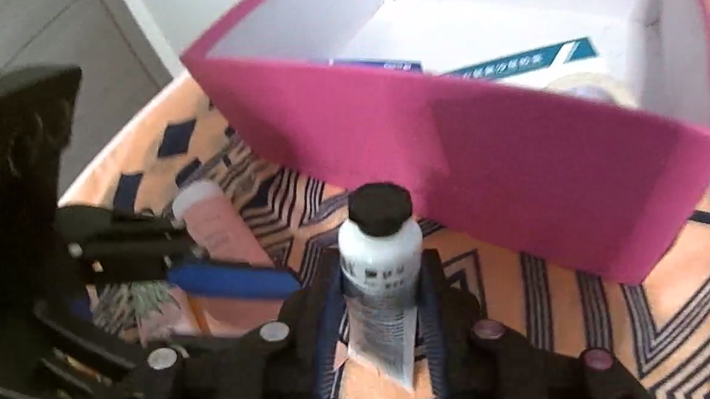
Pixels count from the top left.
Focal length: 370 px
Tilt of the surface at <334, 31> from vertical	0°
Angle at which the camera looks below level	48°
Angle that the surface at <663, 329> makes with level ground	0°
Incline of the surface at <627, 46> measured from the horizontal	3°
